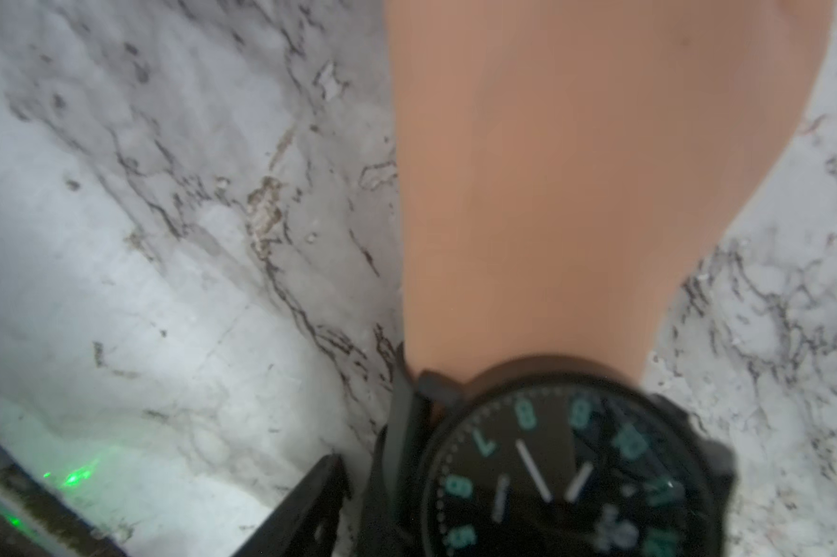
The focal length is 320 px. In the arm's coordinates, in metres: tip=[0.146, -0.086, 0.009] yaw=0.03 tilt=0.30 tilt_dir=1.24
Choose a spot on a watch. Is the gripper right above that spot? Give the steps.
Watch: at (609, 492)
Spot straight below the gripper: (444, 457)
Error right in the picture ≈ 0.020 m
Error up in the picture ≈ 0.029 m, after correcting for the viewing angle (in raw pixels, the point is below the landing spot)
Picture right, in the arm's axes = (cos(yaw), sin(yaw)) = (cos(0.03), sin(0.03)) = (1.000, 0.030)
Picture up, in the arm's axes = (-sin(yaw), cos(yaw)) = (-0.030, 1.000)
Move = error right × picture right + error up × picture up = 0.020 × (1.000, 0.030) + 0.029 × (-0.030, 1.000) = (0.019, 0.030) m
Target = tip + move = (0.146, -0.086) + (0.019, 0.030) = (0.165, -0.056) m
Length of the move = √(0.019² + 0.030²) = 0.036 m
Lined up (within 0.02 m)? 0.036 ≥ 0.02, so no
